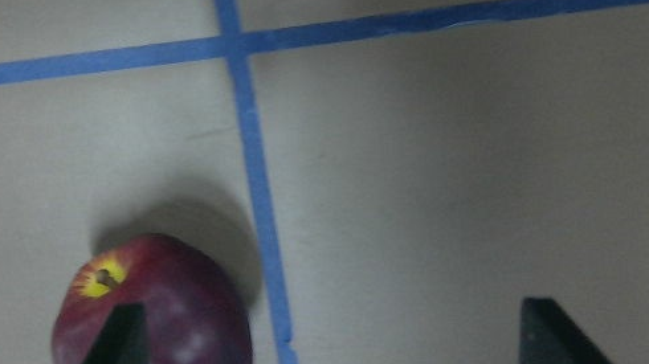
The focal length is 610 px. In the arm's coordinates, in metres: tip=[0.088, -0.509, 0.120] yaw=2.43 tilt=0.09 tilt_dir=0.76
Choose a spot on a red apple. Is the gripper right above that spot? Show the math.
Red apple: pixel (196, 322)
Spot straight below the gripper: (312, 162)
Gap right in the picture ≈ -0.051 m
Gap up in the picture ≈ -0.054 m
Picture right, in the arm's axes = (cos(yaw), sin(yaw)) = (cos(2.43), sin(2.43)) = (-0.757, 0.653)
Picture up, in the arm's axes = (-sin(yaw), cos(yaw)) = (-0.653, -0.757)
Move = gap right · picture right + gap up · picture up = -0.051 · (-0.757, 0.653) + (-0.054) · (-0.653, -0.757) = (0.074, 0.008) m
New position = tip + move = (0.088, -0.509) + (0.074, 0.008) = (0.162, -0.501) m
Length of the move = √(0.074² + 0.008²) = 0.074 m
Lined up (within 0.02 m)? 0.074 ≥ 0.02, so no
